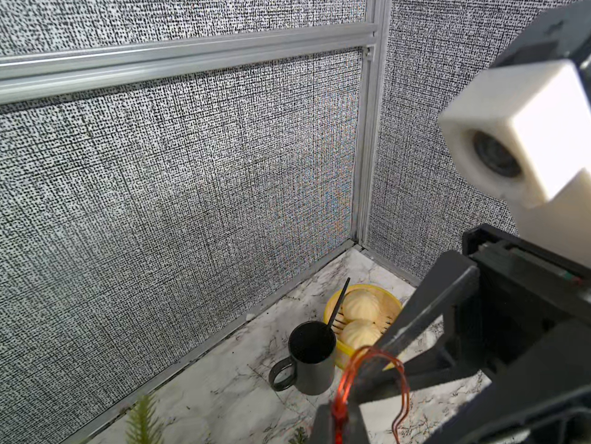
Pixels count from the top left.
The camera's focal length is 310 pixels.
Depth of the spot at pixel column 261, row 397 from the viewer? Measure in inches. Looks like 20.5in.
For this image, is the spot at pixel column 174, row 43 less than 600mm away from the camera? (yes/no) yes
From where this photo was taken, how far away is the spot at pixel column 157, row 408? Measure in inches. Close to 20.5in.
